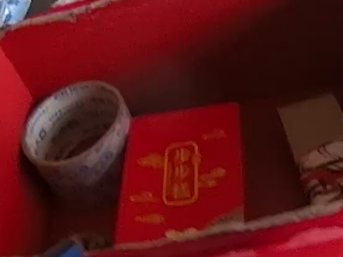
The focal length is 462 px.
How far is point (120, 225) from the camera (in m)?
0.279
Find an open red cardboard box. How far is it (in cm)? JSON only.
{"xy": [147, 47], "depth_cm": 33.4}
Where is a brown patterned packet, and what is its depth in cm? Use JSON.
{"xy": [332, 146], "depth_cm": 31.0}
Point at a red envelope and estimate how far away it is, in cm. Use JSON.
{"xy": [187, 170], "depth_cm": 29.8}
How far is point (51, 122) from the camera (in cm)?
35.4
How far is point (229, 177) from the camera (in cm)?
28.9
